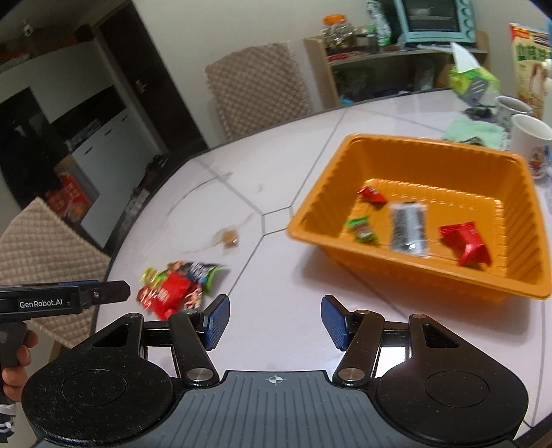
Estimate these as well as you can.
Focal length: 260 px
Could you work out the distance between the surface at [249, 314] and the surface at [265, 97]? The distance from the surface at [249, 314] to the surface at [265, 97] is 108.9 cm.
Camera-to-surface at [259, 28] range? The camera depth at the surface at [259, 28] is 99.3 cm.
The surface at [193, 376] — depth? The surface at [193, 376] sits 5.5 cm from the camera.
between the surface at [265, 97] and the surface at [380, 162] which is further from camera Checking the surface at [265, 97] against the surface at [380, 162], the farther from the camera turns out to be the surface at [265, 97].
Please tell me the depth of the surface at [222, 197] as seen from the camera. The camera sees the surface at [222, 197] at a depth of 47.7 cm.
How far into the scene is the surface at [485, 212], counting from the camera? As far as I can tell, the surface at [485, 212] is 25.6 cm from the camera.
